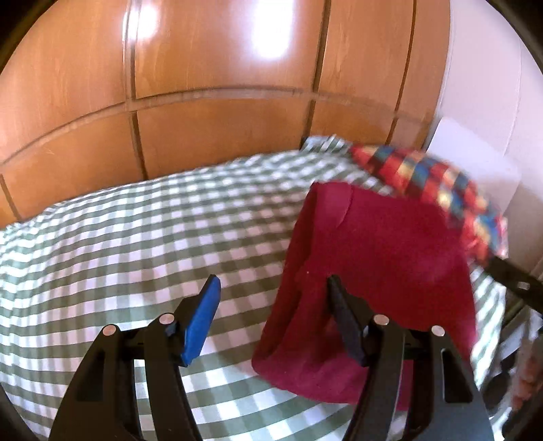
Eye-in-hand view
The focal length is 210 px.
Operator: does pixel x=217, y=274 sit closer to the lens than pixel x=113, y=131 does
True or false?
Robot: True
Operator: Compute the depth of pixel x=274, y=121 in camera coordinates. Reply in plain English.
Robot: Relative to the camera, pixel x=274, y=121 sits at a depth of 16.9 in.
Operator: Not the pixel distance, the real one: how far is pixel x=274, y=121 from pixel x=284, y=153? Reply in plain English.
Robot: As the crow flies, pixel x=274, y=121 to pixel x=284, y=153 is 3.3 in.
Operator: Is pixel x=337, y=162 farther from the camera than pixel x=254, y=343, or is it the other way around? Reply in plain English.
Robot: As for pixel x=337, y=162 and pixel x=254, y=343, the farther away is pixel x=337, y=162.
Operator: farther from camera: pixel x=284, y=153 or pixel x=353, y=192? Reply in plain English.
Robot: Of pixel x=284, y=153 and pixel x=353, y=192, the camera is farther from pixel x=284, y=153.
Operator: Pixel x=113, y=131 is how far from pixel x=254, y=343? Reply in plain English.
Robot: As the crow flies, pixel x=254, y=343 to pixel x=113, y=131 is 16.0 in.
